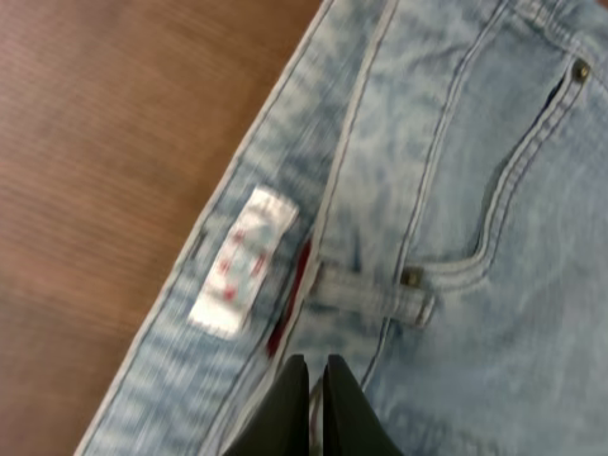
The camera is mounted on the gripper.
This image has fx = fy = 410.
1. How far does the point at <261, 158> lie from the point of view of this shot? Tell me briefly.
5.9 inches or so.
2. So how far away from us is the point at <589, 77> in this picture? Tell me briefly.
About 7.3 inches.
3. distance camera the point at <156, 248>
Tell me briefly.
5.6 inches, roughly.
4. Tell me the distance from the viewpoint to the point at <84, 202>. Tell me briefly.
Roughly 5.2 inches.
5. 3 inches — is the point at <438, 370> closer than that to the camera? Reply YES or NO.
NO.
